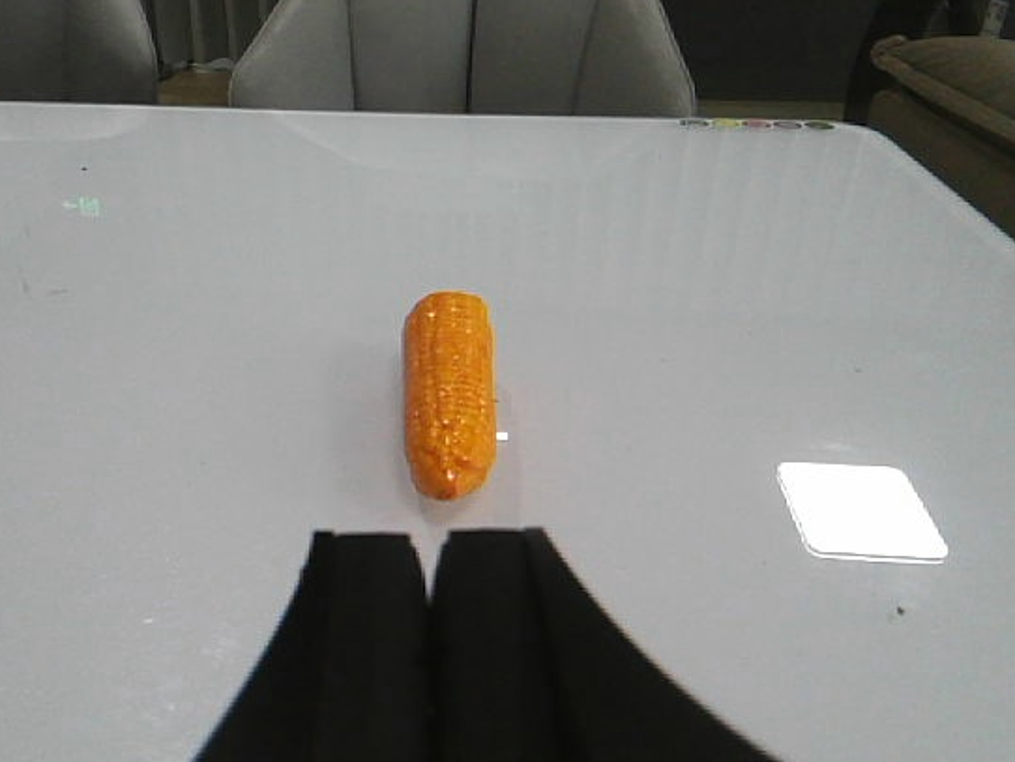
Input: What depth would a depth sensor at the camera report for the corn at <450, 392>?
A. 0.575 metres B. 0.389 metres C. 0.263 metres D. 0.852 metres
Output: B
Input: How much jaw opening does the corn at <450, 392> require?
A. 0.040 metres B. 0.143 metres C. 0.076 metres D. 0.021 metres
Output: A
